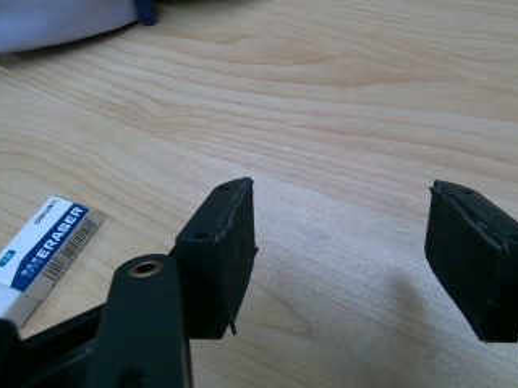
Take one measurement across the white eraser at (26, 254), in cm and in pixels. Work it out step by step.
True span ≈ 2.0 cm
Opposite edges: (10, 241), (58, 279)
Apparent span = sqrt((58 - 10)^2 + (279 - 241)^2) = 61 px
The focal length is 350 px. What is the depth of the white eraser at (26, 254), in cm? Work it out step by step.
Distance = focal length * true span / apparent span = 350 * 2.0 / 61 = 11.5 cm
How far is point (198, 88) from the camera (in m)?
0.176
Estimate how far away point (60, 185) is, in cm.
14.5
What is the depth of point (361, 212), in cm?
13.3
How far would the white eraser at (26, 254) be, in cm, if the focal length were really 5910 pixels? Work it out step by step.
Distance = focal length * true span / apparent span = 5910 * 2.0 / 61 = 193.8 cm
